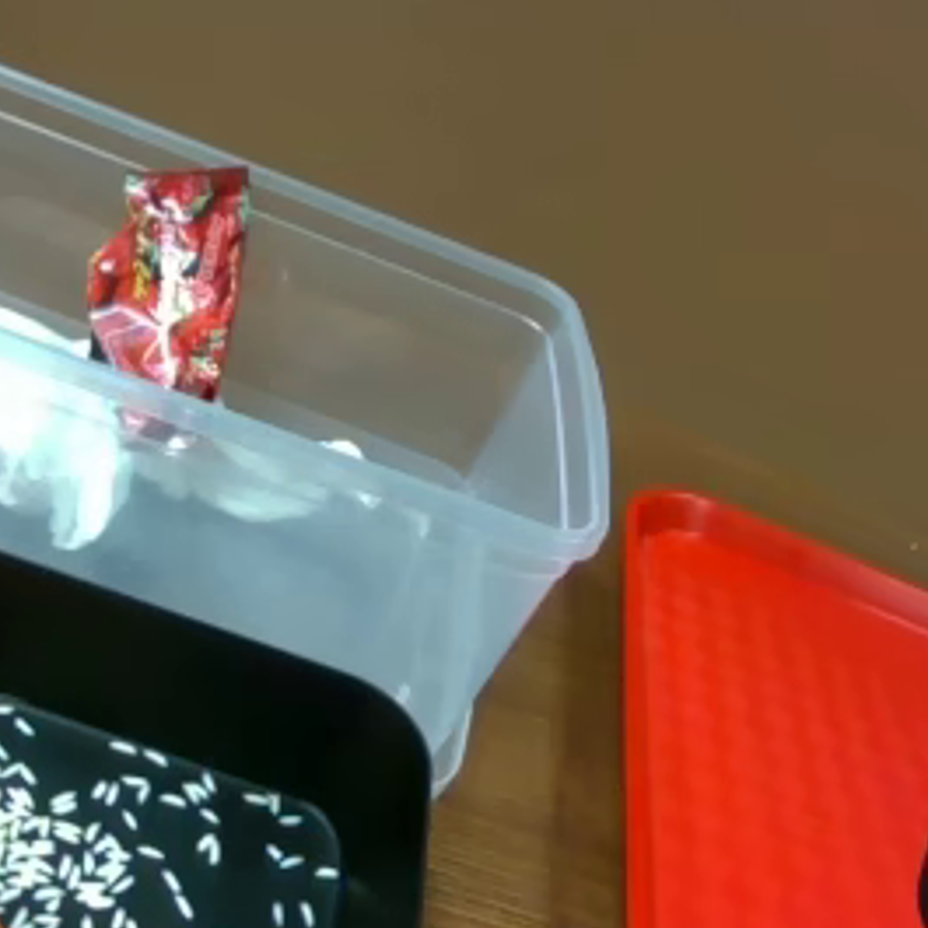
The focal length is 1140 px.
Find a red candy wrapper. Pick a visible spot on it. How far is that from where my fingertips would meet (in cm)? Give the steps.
Where the fingertips would meet: pixel (371, 838), depth: about 9.5 cm
Red candy wrapper: pixel (166, 264), depth: about 41.5 cm
Ahead = object depth - fingertip depth = 41.5 - 9.5 = 32.0 cm
Right of the fingertips: about -7.8 cm
Down from the fingertips: about -9.6 cm
Total distance = sqrt(ahead^2 + right^2 + down^2) = sqrt(32.0^2 + (-7.8)^2 + (-9.6)^2) = 34.3 cm
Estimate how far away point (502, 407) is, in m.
0.45
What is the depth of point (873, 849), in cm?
38.8
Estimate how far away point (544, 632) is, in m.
0.43
